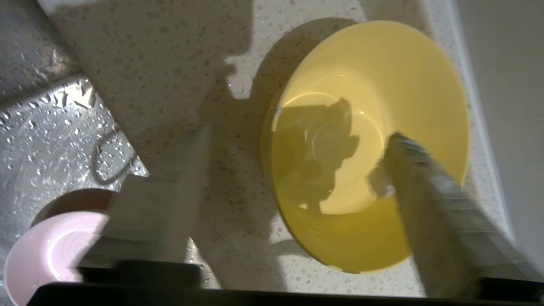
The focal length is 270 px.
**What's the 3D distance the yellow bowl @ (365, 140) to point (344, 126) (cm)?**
2

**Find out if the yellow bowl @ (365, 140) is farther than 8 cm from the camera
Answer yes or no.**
yes

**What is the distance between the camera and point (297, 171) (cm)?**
17

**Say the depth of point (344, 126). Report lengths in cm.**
18

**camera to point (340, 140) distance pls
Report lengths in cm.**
18

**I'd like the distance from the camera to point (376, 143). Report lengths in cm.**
19

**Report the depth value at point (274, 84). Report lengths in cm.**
16

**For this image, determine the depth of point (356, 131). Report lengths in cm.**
18

